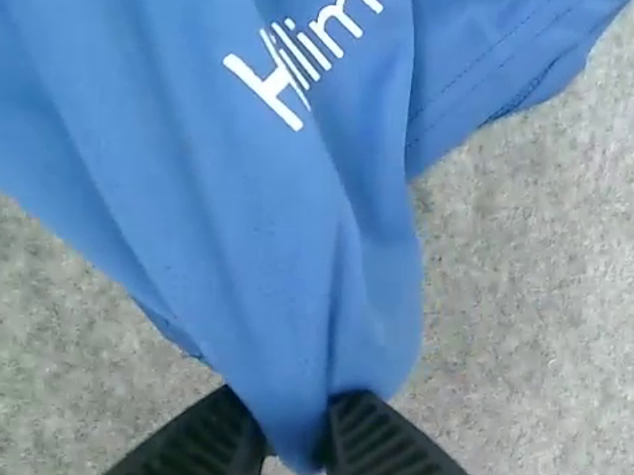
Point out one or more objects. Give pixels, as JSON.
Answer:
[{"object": "blue shirt", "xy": [226, 140]}]

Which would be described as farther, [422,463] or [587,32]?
[587,32]

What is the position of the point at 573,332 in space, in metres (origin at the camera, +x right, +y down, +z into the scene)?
(0.122, 0.045, 0.283)

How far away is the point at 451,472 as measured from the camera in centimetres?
9.1

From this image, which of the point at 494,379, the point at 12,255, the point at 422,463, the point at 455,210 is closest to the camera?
the point at 422,463

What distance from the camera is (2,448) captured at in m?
0.210

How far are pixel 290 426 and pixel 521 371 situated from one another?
18.7 centimetres

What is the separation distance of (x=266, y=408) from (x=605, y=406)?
0.249 metres

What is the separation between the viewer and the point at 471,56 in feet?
0.658

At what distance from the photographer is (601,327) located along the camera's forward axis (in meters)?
0.288

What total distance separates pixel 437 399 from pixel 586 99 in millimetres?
142

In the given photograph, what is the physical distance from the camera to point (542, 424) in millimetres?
295

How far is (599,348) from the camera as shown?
292 mm

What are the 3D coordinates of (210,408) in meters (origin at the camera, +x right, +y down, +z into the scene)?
(-0.019, 0.031, 0.109)

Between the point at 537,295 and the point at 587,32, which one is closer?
the point at 587,32

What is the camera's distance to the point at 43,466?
8.53 inches

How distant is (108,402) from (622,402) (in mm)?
254

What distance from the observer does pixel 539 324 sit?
27.4cm
